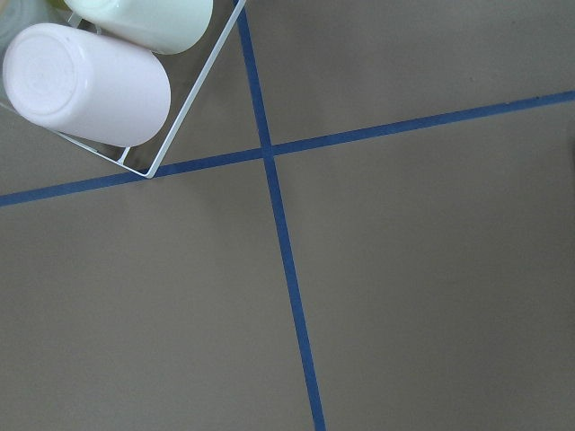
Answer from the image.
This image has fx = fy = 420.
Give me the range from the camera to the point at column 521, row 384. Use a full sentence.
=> In this image, the depth of the point at column 521, row 384 is roughly 15.3 in.
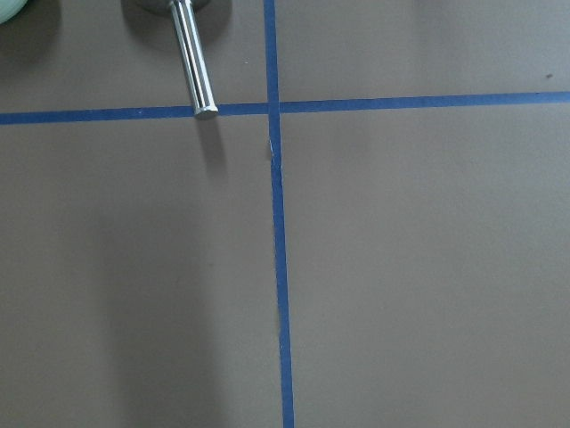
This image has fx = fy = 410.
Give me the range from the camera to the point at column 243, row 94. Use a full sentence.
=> In this image, the depth of the point at column 243, row 94 is roughly 14.5 in.
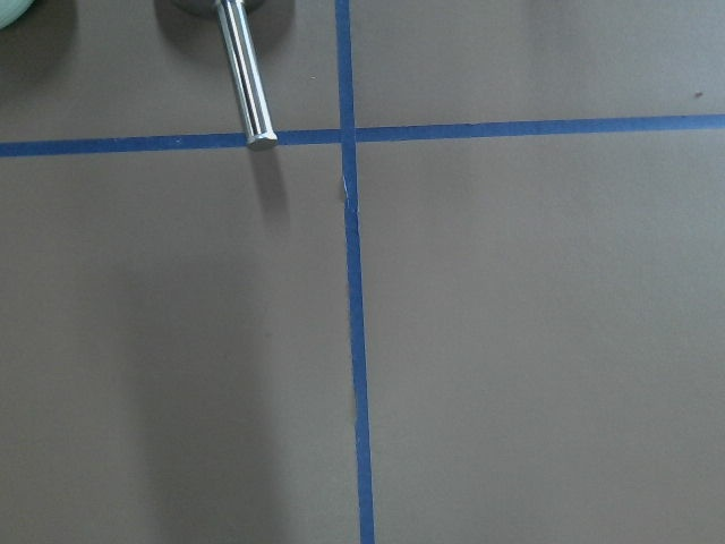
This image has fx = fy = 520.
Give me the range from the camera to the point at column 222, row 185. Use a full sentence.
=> In this image, the depth of the point at column 222, row 185 is roughly 14.4 in.
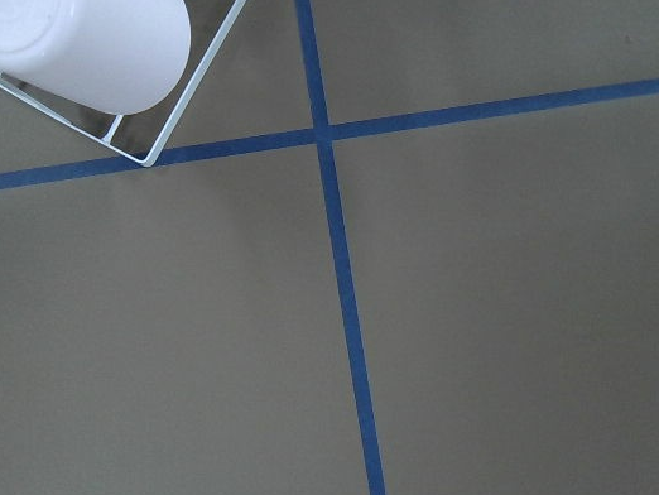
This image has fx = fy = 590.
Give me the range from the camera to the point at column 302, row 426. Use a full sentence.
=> In this image, the depth of the point at column 302, row 426 is roughly 14.5 in.
